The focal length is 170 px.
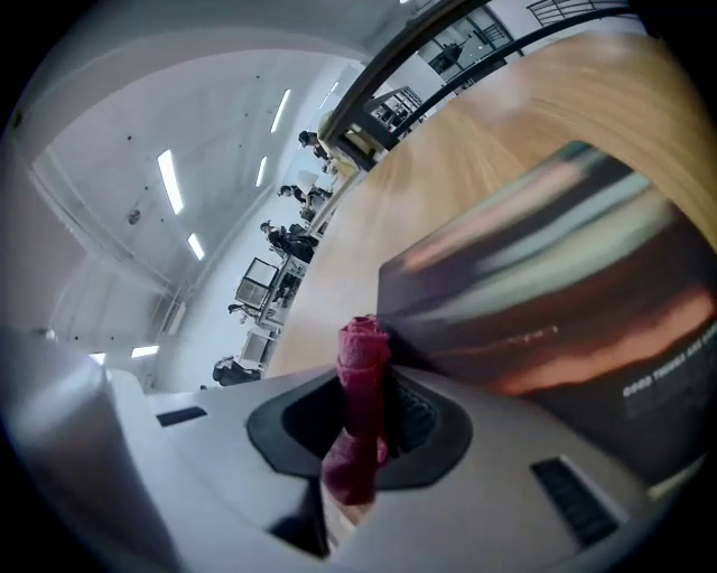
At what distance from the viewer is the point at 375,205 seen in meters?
0.331

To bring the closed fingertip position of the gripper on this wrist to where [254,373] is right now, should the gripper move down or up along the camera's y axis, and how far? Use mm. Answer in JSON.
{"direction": "down", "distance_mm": 1576}

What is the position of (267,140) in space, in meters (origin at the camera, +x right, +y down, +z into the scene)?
(-2.844, -4.078, 3.688)

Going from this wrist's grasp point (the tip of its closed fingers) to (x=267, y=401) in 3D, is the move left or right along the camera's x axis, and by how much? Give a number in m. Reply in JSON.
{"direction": "left", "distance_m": 0.032}

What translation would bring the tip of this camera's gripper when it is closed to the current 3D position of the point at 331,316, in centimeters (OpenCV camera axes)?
(-4.3, 0.3, 14.3)

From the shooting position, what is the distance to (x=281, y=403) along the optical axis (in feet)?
0.179

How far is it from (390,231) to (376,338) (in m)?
0.176

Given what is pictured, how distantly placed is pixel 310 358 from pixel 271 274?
269.7cm

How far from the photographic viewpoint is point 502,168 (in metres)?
0.113

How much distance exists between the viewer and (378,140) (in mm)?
577

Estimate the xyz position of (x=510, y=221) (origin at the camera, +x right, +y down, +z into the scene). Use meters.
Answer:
(0.103, -0.041, 0.093)

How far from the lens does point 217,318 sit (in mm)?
3513

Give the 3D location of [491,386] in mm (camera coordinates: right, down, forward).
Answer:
(63, 53, 63)

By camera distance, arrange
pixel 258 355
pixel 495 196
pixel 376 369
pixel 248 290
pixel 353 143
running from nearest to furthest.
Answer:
1. pixel 376 369
2. pixel 495 196
3. pixel 353 143
4. pixel 248 290
5. pixel 258 355

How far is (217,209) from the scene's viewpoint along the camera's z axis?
12.725ft

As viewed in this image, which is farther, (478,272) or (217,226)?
(217,226)

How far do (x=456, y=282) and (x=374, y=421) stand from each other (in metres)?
0.104

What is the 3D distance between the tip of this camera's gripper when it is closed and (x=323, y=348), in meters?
0.131

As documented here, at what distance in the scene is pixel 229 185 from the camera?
12.158 ft

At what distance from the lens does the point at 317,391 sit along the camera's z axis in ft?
0.228

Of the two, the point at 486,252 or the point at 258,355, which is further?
the point at 258,355

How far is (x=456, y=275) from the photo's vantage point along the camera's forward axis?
11.3 cm

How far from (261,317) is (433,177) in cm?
273.3

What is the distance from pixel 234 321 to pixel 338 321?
5005 mm

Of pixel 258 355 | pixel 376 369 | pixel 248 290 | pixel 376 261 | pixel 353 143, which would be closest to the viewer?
pixel 376 369

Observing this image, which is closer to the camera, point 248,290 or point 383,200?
point 383,200

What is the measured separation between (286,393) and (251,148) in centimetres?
594.5
